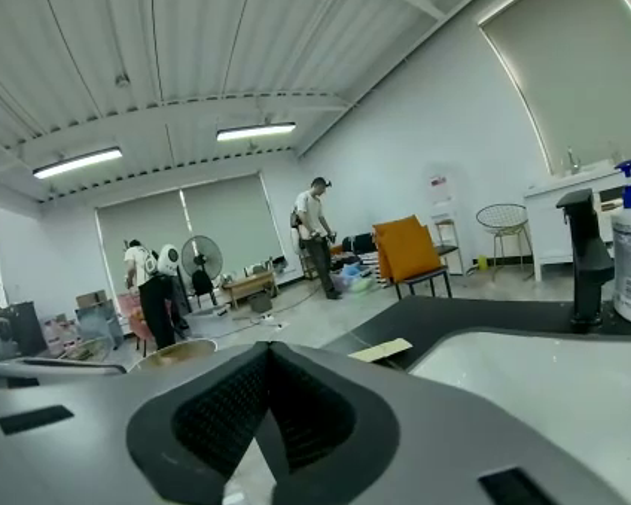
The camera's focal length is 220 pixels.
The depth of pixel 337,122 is 3.85 m.
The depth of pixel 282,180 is 4.87 m.
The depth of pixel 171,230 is 3.81 m.
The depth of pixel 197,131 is 2.84 m.
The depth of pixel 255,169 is 4.57 m.
